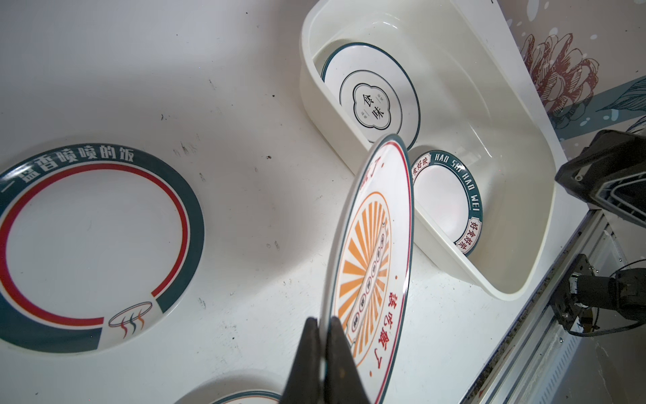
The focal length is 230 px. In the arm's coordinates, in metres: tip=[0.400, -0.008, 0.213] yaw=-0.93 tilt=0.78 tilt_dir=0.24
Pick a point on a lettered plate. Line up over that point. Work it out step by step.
Lettered plate: pixel (102, 223)
Spot straight below the gripper: (259, 282)
Error right in the image ~ -0.156 m
Error up in the image ~ 0.058 m
Image right, in the arm's axes = (cos(yaw), sin(yaw)) = (cos(-0.93), sin(-0.93)) = (0.598, -0.802)
Image up, in the arm's axes = (-sin(yaw), cos(yaw)) = (0.802, 0.598)
Move = error right * image right + error up * image up = -0.156 * (0.598, -0.802) + 0.058 * (0.802, 0.598) = (-0.047, 0.160) m
Target = tip + move = (0.400, -0.008) + (-0.047, 0.160) = (0.353, 0.152) m
Distance to move = sqrt((-0.047)**2 + 0.160**2) = 0.167 m
Lined up already (within 0.02 m)? 0.167 >= 0.02, so no
